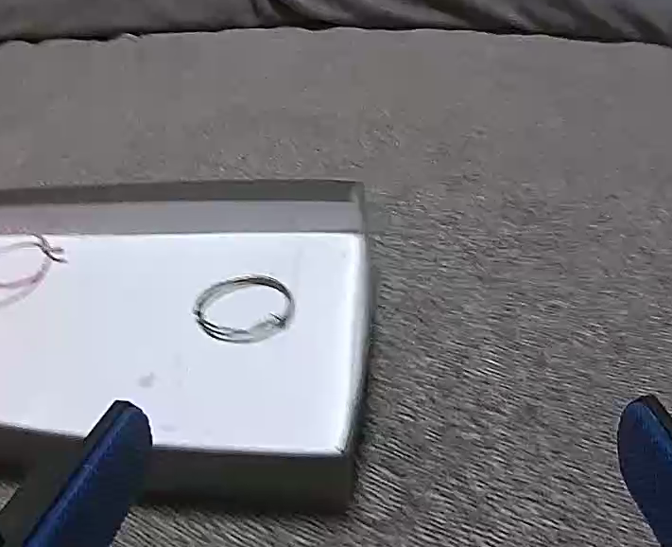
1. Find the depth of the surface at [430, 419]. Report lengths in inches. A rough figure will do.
9 inches
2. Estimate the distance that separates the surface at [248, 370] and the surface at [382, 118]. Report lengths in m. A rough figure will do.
0.30 meters
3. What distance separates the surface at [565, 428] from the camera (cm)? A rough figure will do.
22 centimeters
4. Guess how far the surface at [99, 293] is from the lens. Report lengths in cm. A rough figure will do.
32 centimeters
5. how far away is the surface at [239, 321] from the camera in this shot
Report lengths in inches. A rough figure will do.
11 inches
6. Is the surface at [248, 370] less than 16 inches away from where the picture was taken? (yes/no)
Yes
